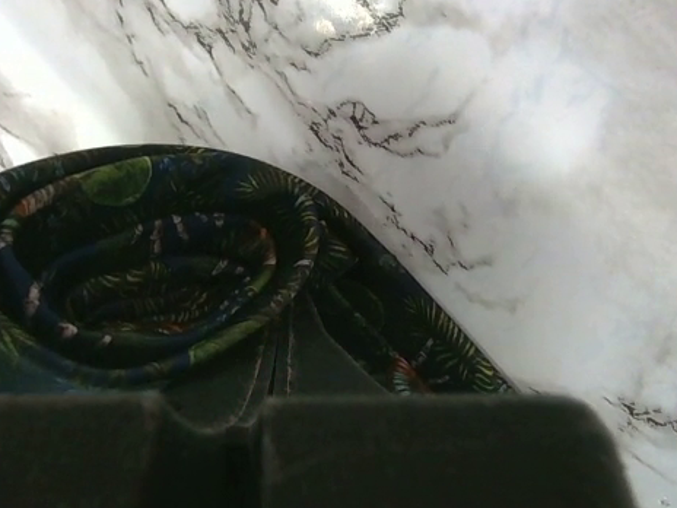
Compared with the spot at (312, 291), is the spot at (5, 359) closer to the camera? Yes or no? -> yes
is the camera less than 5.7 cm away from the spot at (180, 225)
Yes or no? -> no
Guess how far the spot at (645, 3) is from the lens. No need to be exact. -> Roughly 10 cm from the viewpoint.
